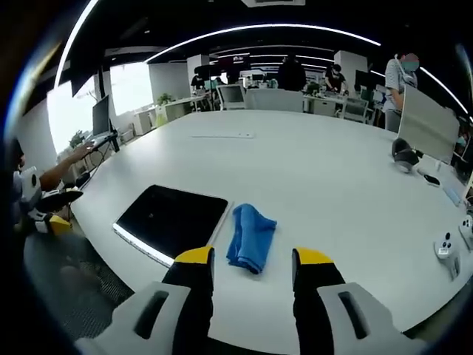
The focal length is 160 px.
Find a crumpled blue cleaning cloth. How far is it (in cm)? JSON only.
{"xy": [251, 235], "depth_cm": 19.8}
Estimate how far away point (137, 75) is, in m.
3.357
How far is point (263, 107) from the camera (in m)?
1.144
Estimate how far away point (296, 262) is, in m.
0.083
